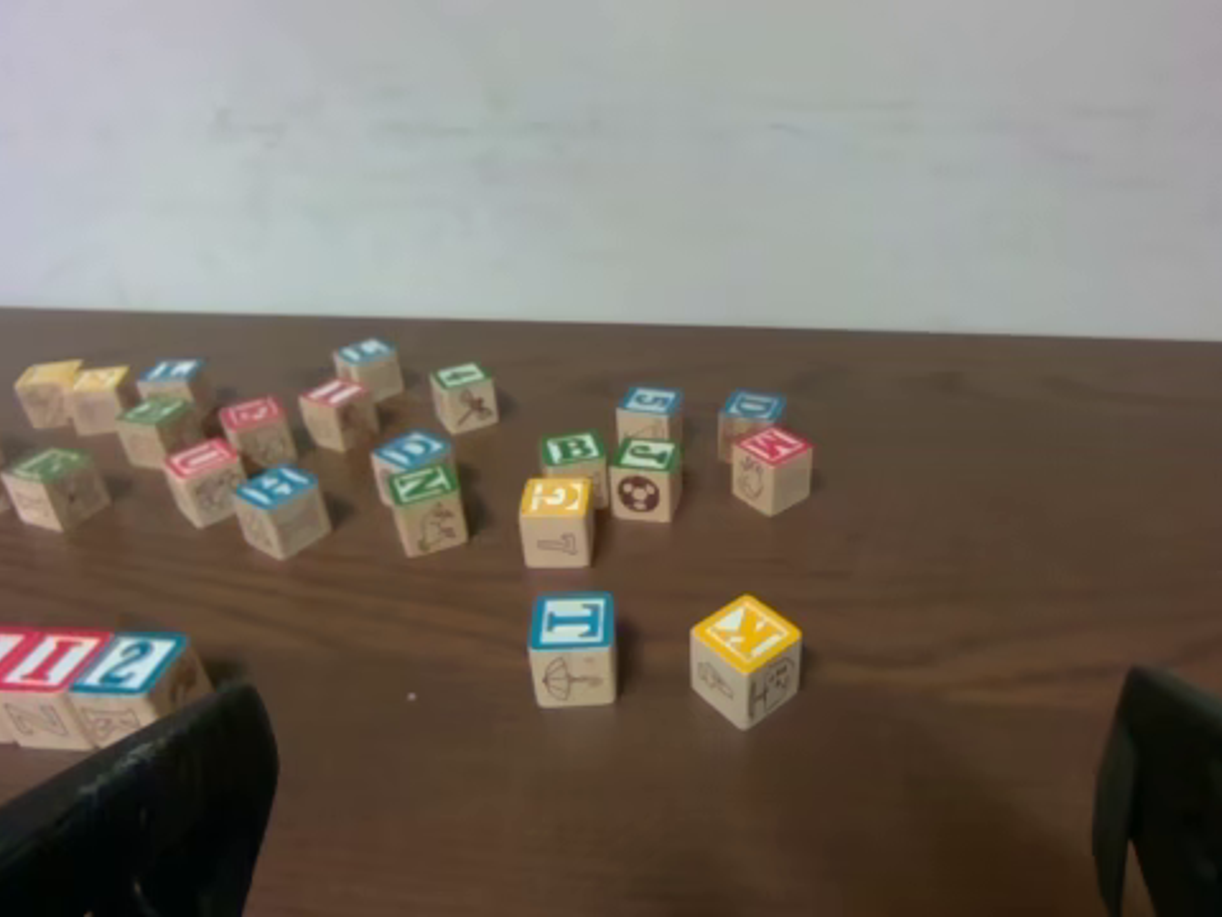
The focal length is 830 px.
**Question:** Planning a pinch grasp: is the cube @ (744, 640) narrower than the 100 millimetres finger gap?
[A] Yes
[B] No
**Answer:** [A] Yes

